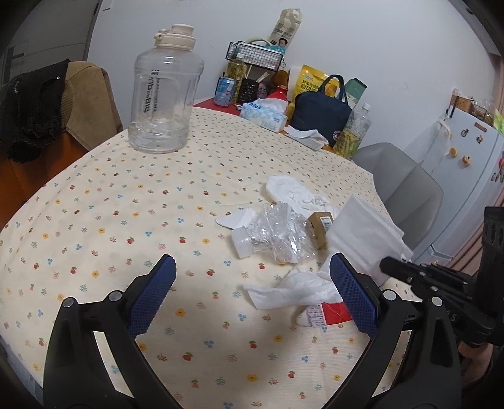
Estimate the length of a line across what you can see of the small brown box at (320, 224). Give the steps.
Real size ≈ 5.2 cm
Opposite edges: (320, 211), (320, 250)
Size in the image = 250 − 211 = 39 px
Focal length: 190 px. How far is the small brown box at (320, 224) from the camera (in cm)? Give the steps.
Distance from the camera = focal length × real size / size in the image = 190 × 5.2 / 39 = 25.3 cm
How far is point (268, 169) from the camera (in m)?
0.376
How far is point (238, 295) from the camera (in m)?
0.167
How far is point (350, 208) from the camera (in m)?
0.195
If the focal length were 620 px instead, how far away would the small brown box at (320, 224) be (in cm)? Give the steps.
Distance from the camera = focal length × real size / size in the image = 620 × 5.2 / 39 = 82.7 cm
